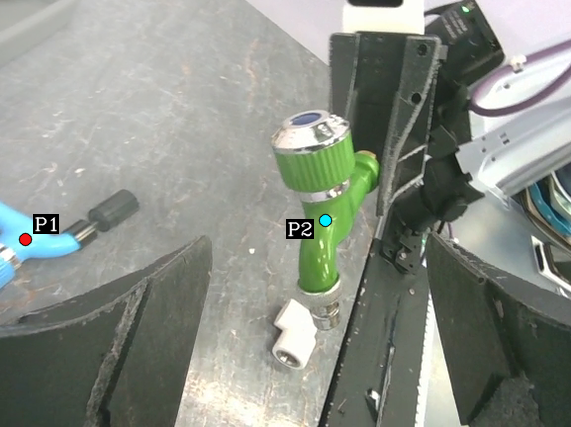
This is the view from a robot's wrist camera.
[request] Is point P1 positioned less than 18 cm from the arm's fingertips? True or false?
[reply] False.
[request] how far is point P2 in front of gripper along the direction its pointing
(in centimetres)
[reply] About 2.9 cm.
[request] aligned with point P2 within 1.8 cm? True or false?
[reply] False.
